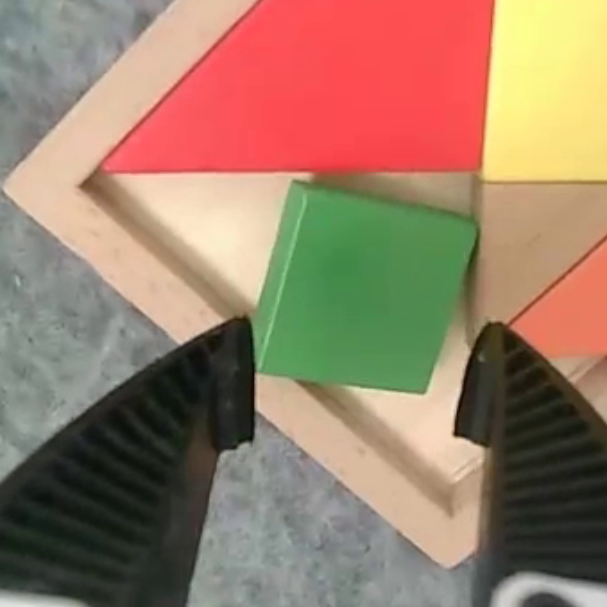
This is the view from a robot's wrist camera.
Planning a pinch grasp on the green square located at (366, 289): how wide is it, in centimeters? It's about 3.6 centimeters across.
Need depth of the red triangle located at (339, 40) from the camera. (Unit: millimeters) Roughly 139 millimeters.
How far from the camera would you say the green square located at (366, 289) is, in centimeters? Around 15.2 centimeters.
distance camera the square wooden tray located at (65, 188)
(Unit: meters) 0.144 meters.
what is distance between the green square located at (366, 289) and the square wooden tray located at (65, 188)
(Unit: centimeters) Around 5.8 centimeters.
